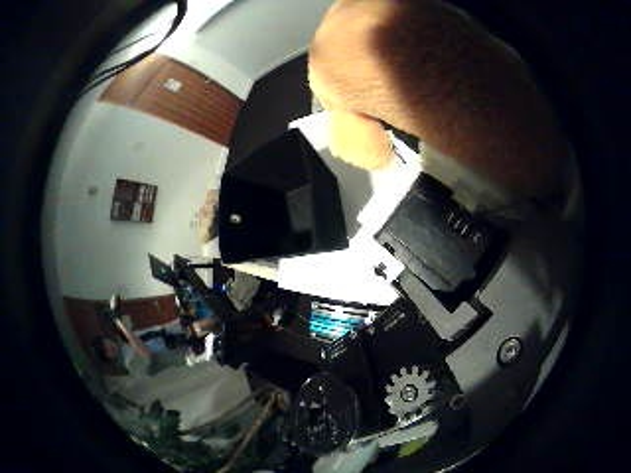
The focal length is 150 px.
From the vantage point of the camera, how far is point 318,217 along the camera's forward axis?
0.866 ft

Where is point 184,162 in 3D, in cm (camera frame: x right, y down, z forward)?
(-201.9, -111.9, 172.7)

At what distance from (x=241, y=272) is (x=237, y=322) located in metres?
0.629

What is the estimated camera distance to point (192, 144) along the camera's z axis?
1.770 m

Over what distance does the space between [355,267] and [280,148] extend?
0.417m

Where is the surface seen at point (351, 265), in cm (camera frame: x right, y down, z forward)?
(13.1, 10.6, 48.1)

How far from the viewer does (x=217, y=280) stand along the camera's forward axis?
7.094 ft

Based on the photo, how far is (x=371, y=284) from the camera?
1.463 feet

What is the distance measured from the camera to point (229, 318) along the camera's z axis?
710mm

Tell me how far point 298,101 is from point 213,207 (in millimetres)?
1964

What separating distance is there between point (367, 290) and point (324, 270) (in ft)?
0.537

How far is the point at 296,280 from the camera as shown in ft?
1.868

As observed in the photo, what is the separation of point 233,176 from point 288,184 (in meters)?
0.203

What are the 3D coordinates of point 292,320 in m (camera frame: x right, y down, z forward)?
(-0.198, 0.874, 1.362)

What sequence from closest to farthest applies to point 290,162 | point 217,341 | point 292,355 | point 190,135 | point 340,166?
point 290,162, point 340,166, point 217,341, point 292,355, point 190,135

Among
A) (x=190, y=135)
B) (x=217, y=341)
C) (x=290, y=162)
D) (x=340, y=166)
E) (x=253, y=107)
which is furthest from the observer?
(x=253, y=107)

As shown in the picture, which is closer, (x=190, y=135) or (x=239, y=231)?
(x=239, y=231)

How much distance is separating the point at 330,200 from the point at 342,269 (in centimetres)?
24.6

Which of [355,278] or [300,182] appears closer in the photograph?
[355,278]

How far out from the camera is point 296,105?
1.678 metres

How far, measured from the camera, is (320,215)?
10.89 inches

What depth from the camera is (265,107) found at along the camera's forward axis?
2.002 m

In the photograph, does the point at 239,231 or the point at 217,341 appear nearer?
the point at 239,231
